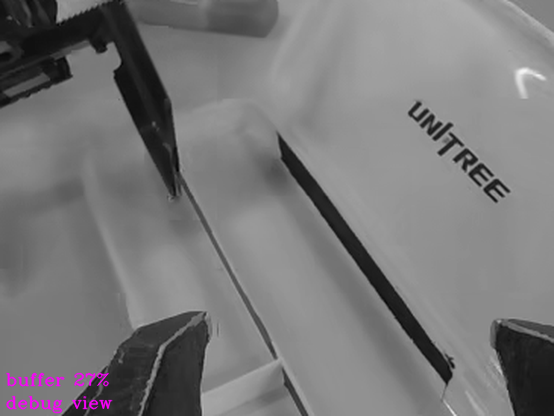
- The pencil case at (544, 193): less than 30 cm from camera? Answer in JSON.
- {"result": true}
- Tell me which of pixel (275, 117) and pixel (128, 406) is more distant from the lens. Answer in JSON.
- {"result": "pixel (275, 117)"}
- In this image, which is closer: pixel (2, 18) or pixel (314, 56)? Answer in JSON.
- {"result": "pixel (2, 18)"}
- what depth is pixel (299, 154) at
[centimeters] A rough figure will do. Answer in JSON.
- {"result_cm": 26}
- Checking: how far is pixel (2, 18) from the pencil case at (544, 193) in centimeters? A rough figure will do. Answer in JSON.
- {"result_cm": 19}
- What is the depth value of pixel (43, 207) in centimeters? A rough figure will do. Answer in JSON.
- {"result_cm": 26}
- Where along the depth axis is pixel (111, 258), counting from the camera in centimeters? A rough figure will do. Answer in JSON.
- {"result_cm": 24}
